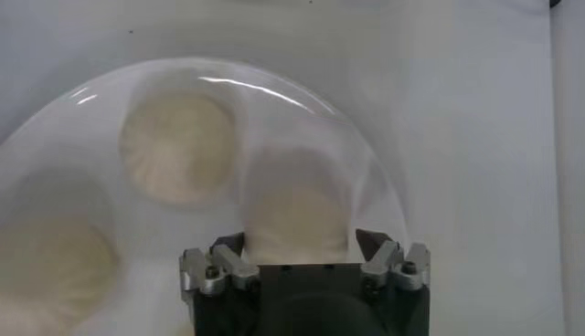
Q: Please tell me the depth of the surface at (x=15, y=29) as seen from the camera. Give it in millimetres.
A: ~232mm
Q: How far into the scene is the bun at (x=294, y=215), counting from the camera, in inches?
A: ~10.2in
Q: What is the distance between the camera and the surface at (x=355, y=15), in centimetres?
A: ~27.0cm
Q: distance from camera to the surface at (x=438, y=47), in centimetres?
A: ~27.9cm
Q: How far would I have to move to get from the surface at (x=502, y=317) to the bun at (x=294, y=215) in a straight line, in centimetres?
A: ~20.9cm
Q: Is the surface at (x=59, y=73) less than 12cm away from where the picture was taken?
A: nope
